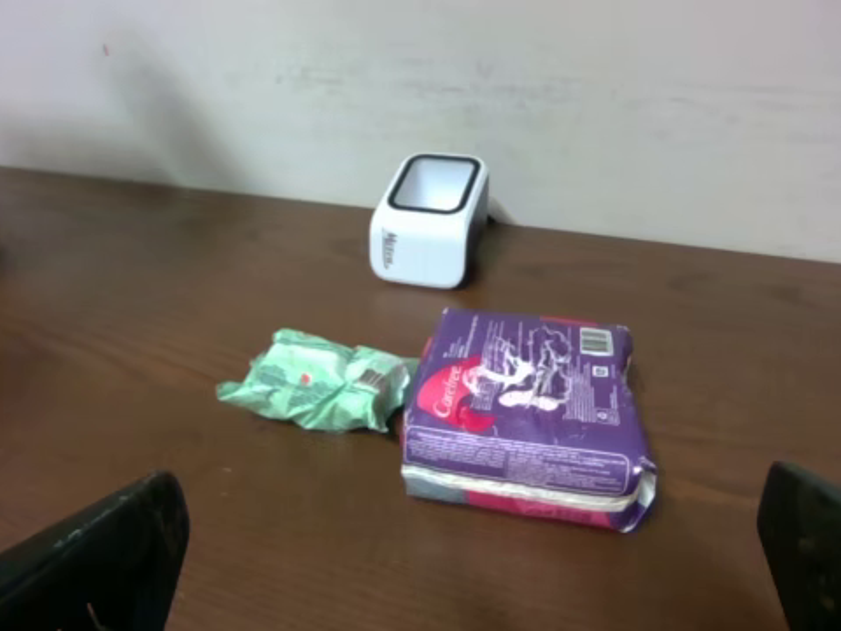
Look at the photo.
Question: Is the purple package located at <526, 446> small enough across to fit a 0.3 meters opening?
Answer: yes

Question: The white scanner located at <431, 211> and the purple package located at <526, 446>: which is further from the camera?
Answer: It would be the white scanner.

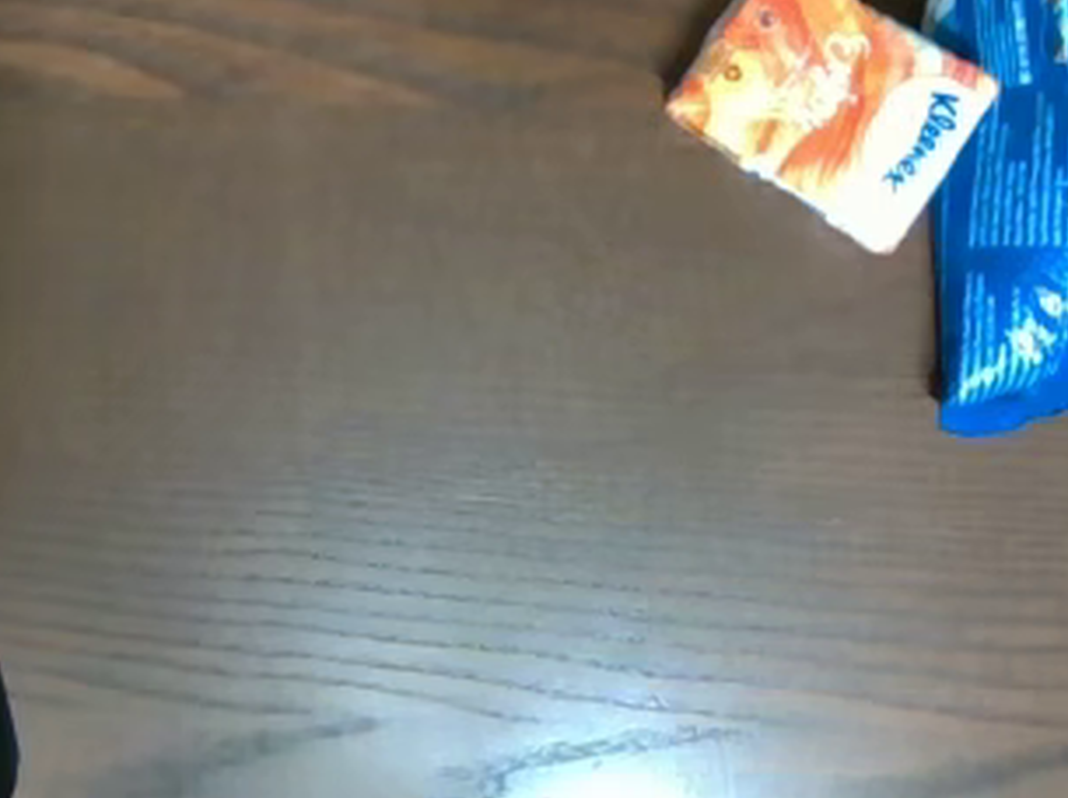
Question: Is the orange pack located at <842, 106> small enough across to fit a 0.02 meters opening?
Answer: no

